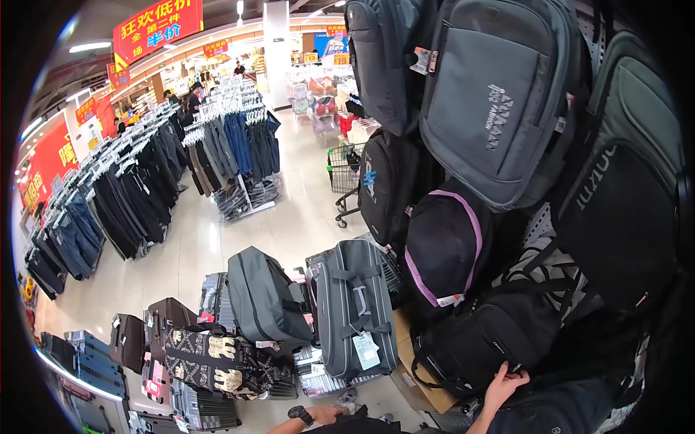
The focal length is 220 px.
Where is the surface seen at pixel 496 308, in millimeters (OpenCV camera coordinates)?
(340, 206, 419)

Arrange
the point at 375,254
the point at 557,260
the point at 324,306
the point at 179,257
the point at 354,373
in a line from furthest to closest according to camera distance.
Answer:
the point at 179,257
the point at 375,254
the point at 324,306
the point at 354,373
the point at 557,260

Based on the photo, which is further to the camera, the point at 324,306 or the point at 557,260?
the point at 324,306

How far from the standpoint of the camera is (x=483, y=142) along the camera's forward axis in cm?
33.0

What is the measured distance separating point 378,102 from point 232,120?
1.593 metres

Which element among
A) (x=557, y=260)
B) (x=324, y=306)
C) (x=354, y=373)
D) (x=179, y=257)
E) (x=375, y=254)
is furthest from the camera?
(x=179, y=257)

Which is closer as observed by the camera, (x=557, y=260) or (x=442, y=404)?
(x=557, y=260)

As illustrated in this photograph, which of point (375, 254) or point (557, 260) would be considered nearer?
point (557, 260)

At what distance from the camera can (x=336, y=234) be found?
230.0cm

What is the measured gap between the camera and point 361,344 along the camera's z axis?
64.0 centimetres

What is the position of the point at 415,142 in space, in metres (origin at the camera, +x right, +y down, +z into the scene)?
(0.205, -0.257, 0.672)

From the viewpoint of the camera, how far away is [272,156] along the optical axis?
1.995 metres

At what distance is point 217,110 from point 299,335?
1903 mm

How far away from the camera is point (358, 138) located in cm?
219.3

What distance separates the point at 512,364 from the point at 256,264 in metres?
0.991

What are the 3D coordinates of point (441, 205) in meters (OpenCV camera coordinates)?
(0.270, -0.049, 0.637)

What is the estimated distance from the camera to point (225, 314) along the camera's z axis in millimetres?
948

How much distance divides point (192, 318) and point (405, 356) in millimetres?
1286

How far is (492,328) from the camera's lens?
42.5 cm

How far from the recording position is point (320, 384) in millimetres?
763

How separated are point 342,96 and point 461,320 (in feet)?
7.843

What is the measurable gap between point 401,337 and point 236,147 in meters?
1.911

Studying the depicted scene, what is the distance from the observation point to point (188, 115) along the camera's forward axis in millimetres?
2714
